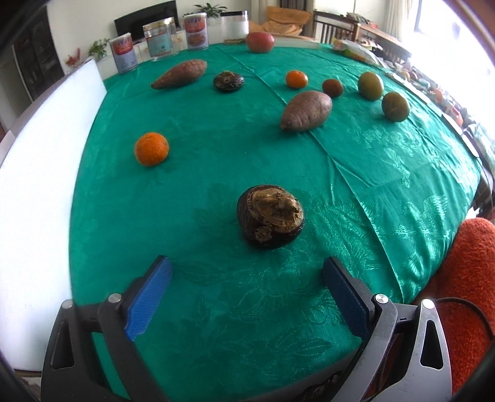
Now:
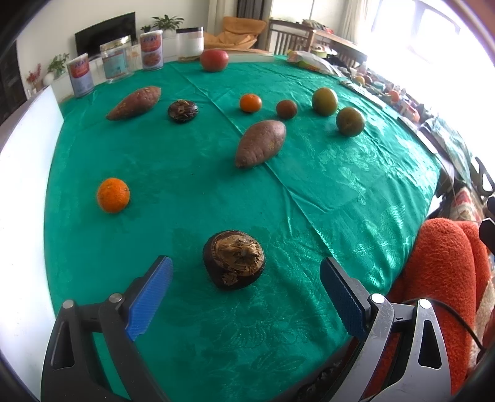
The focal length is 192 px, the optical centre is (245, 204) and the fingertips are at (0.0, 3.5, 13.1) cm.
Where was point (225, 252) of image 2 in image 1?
[262, 203]
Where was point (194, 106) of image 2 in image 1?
[240, 78]
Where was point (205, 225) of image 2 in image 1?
[244, 183]
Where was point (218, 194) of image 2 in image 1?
[261, 154]
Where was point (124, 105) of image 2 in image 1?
[169, 75]
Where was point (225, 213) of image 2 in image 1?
[267, 173]
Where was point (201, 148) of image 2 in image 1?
[246, 114]
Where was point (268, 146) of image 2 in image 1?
[313, 113]
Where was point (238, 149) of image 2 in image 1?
[283, 113]
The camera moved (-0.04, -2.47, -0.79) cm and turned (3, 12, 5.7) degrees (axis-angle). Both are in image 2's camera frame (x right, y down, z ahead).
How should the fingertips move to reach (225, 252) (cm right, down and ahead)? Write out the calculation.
In image 1: (262, 203)
Lens distortion: small
Without the rotation = (262, 203) rotated by (-3, -12, -5.7) degrees = (222, 213)
Disparity in y = 213 - 252 = -39 px
Pixels from centre = 213 - 204 = 9 px
Depth = (focal length × move down - pixels from centre × move ahead) / disparity = (192 × (-2.47) - 9 × (-0.79)) / (-39) = (-474.24 - (-7.11)) / (-39) = -467.13 / (-39) = 12.0 cm
Right of the camera = (x - centre x) × depth / focal length = (225 - 245) × 12.0 / 192 = -1.2 cm
Down from the camera = (y - centre y) × depth / focal length = (252 - 204) × 12.0 / 192 = 3.0 cm
From the fingertips = (right, down, depth) - fingertips = (-1.2, 3.0, 12.0) - (0.0, 3.5, 13.1) = (-1.2, -0.5, -1.1) cm
Is that point where the fingertips would close? yes
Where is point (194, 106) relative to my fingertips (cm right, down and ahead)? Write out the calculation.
In image 1: (240, 78)
Lens distortion: too large to triangulate
Depth by eye ≈ 23.0 cm
Right of the camera ≈ -6.9 cm
Down from the camera ≈ -13.4 cm
From the fingertips = (right, down, depth) - fingertips = (-6.9, -13.4, 23.0) - (0.0, 3.5, 13.1) = (-6.9, -16.9, 9.9) cm
Is that point where the fingertips would close? no
